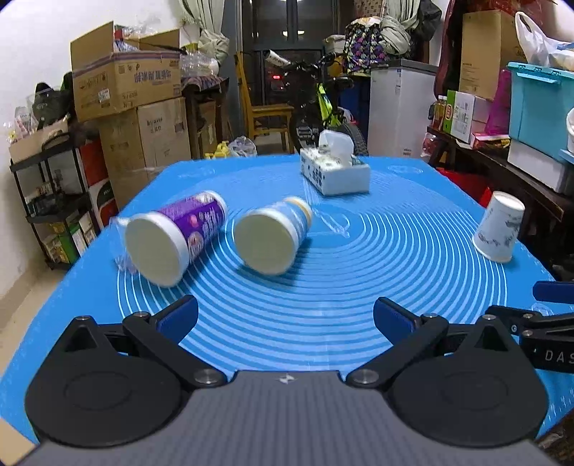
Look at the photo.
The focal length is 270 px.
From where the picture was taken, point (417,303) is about 230 mm away.
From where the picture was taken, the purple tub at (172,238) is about 226 mm away.
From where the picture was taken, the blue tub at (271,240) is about 255 mm away.
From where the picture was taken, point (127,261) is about 265 mm away.
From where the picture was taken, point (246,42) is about 2138 mm away.
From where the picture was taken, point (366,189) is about 447 mm away.
